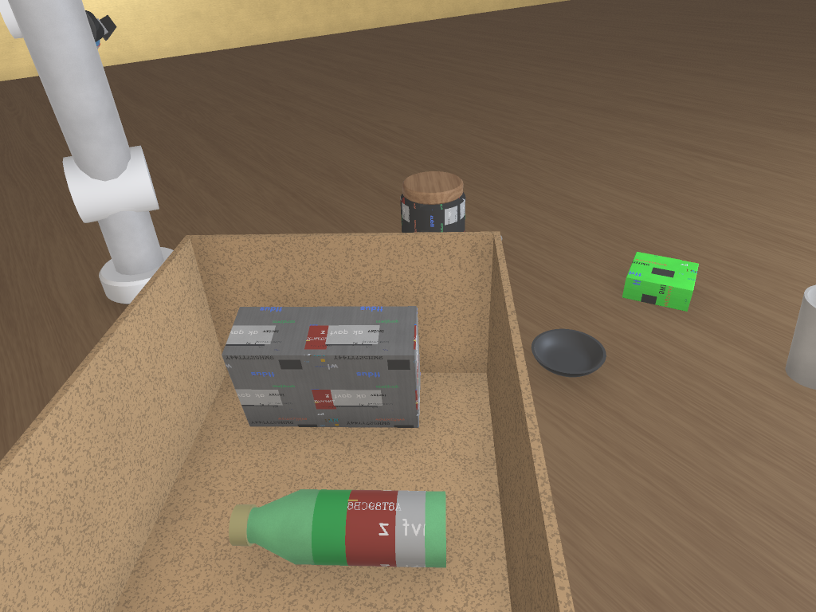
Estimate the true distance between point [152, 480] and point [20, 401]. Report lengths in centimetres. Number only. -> 25.3
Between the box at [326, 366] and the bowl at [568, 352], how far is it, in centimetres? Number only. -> 29.0
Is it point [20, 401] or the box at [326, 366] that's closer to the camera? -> box at [326, 366]
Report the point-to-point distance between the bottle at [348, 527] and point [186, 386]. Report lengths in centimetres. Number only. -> 22.4
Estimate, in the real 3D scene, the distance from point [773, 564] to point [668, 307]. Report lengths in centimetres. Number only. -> 34.9
